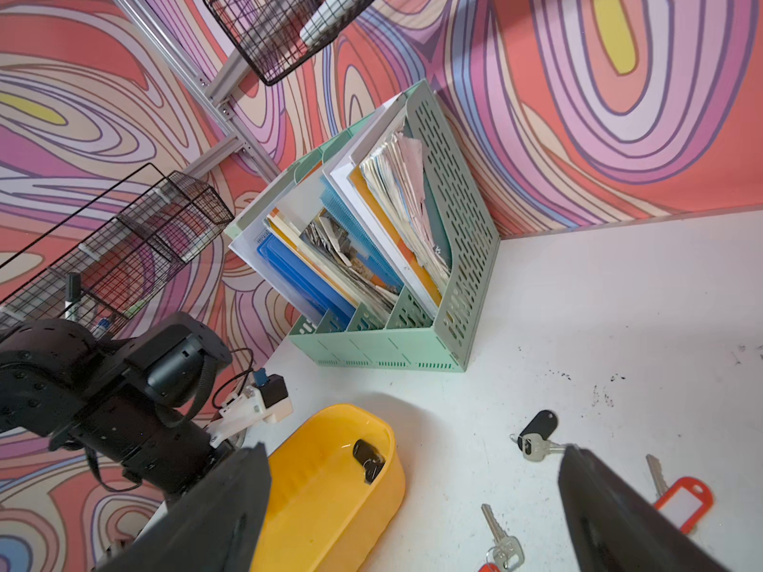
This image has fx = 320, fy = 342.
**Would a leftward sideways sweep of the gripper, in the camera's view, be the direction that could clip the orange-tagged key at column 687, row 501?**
No

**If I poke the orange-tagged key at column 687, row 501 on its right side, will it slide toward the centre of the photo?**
Yes

